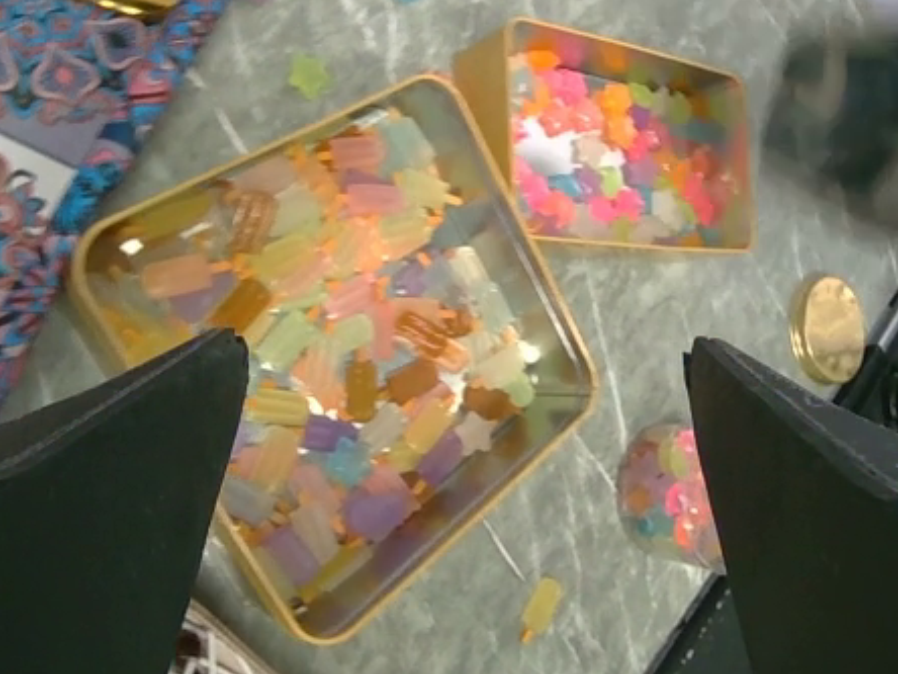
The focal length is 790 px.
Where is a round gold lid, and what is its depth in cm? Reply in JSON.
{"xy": [826, 304], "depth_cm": 60.4}
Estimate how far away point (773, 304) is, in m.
0.583
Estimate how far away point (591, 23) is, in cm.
50.4
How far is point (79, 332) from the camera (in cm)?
31.0
